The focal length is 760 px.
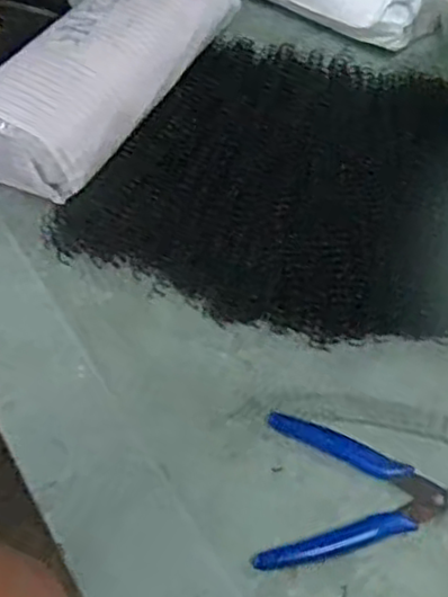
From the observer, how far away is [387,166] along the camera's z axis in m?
0.58

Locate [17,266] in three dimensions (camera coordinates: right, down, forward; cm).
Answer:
(-15.3, -2.7, 59.8)

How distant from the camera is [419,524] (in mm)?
462

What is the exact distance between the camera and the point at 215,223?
581 millimetres

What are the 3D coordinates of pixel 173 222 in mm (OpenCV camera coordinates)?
(-38, -60, 590)

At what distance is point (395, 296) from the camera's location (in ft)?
1.76

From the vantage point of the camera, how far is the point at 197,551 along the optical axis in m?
0.47

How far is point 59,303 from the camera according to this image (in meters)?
0.59

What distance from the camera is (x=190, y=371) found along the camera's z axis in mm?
537

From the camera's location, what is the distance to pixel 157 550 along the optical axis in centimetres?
47.8

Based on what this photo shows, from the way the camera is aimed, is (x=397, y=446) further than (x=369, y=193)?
No

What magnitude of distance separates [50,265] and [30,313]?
3.9 centimetres

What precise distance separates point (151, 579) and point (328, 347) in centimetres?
17.3

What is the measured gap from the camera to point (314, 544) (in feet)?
1.52

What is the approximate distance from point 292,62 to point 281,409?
307 mm

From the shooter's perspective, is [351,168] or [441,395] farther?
[351,168]

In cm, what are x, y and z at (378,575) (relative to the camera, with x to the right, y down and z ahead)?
(8.8, 15.0, 45.2)

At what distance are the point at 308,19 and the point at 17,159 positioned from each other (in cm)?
30.9

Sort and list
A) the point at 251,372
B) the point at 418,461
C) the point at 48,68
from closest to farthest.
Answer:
1. the point at 418,461
2. the point at 251,372
3. the point at 48,68

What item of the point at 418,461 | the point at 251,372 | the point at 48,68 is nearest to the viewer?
the point at 418,461

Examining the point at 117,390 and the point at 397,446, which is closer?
the point at 397,446

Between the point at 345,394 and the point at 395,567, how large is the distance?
0.10m

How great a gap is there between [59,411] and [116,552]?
103 mm
